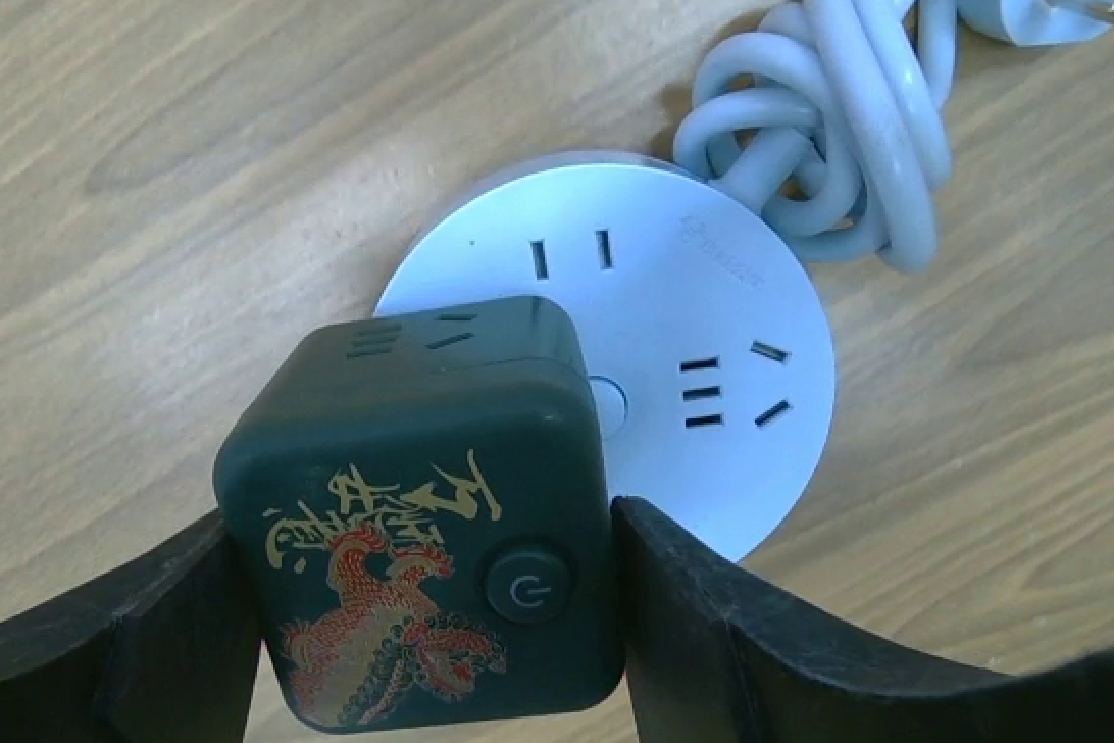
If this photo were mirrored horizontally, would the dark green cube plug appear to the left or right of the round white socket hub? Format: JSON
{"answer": "right"}
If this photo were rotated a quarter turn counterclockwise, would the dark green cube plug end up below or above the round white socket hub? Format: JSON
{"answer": "below"}
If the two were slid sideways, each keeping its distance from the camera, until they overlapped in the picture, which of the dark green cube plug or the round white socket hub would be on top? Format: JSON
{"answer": "the dark green cube plug"}
